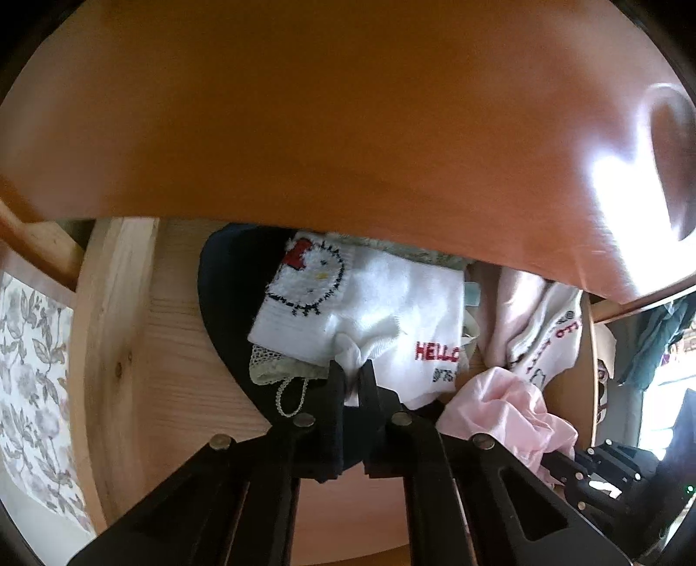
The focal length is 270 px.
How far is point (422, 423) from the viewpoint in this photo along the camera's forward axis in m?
0.075

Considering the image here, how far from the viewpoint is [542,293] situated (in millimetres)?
154

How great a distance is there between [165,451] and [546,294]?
264mm

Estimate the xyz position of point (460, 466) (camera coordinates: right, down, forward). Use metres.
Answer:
(0.035, 0.051, 0.065)

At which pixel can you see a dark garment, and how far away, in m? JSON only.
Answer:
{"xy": [226, 305], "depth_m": 0.124}

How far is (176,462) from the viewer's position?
0.105 meters

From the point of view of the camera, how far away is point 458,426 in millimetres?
125

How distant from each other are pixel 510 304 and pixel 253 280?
15.2cm

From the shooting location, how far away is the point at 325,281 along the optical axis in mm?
126

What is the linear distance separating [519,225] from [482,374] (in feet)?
0.402

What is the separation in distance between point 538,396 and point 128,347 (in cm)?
24.9

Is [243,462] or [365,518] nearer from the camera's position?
[243,462]

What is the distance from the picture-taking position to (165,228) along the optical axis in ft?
0.436

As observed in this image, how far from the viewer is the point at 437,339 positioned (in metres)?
0.141

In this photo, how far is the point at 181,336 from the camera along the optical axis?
12.4 centimetres

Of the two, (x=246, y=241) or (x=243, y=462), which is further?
(x=246, y=241)

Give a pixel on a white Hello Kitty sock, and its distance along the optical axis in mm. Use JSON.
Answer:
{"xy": [383, 305], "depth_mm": 130}

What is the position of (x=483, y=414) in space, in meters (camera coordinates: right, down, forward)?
(0.074, 0.062, 0.122)

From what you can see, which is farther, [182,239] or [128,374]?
[182,239]
